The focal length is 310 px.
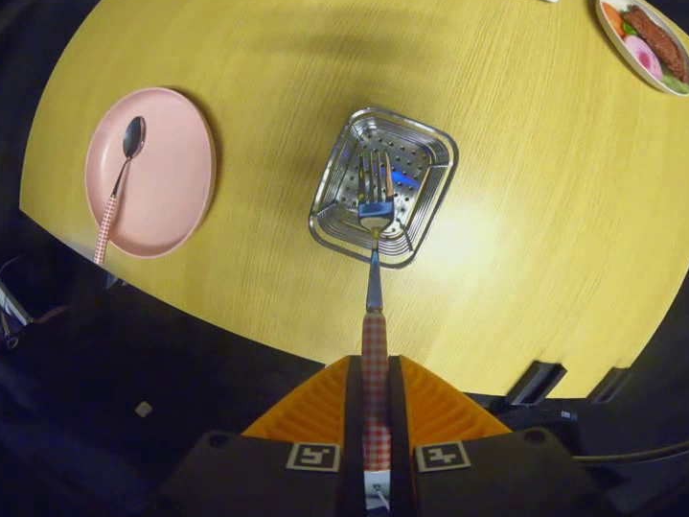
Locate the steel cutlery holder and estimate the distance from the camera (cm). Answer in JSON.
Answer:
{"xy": [341, 157], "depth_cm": 27.1}

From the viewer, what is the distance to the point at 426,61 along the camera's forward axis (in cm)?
23.3

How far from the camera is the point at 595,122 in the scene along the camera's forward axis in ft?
0.712

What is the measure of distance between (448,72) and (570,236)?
225 mm

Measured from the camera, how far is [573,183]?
0.799 feet

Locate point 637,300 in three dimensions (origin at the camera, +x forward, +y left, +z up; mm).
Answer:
(269, -372, -73)

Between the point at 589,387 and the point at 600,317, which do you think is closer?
the point at 600,317

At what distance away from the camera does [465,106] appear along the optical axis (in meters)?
0.241

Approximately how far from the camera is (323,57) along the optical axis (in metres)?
0.245

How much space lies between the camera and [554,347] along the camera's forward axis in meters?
0.304

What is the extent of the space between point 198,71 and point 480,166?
0.325m

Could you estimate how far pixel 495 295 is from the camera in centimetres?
29.2

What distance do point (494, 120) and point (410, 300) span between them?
218mm

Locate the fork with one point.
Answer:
(374, 265)

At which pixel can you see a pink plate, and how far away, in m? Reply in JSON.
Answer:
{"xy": [174, 167], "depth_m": 0.294}

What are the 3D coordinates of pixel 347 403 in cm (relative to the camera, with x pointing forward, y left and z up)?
(10.4, 0.0, -6.1)

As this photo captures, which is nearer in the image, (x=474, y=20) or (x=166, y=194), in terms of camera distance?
(x=474, y=20)

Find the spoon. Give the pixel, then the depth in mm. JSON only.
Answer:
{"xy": [121, 178], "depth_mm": 306}

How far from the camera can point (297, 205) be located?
29.3 cm

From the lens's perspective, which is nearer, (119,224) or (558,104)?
(558,104)

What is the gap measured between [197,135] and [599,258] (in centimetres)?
45.6
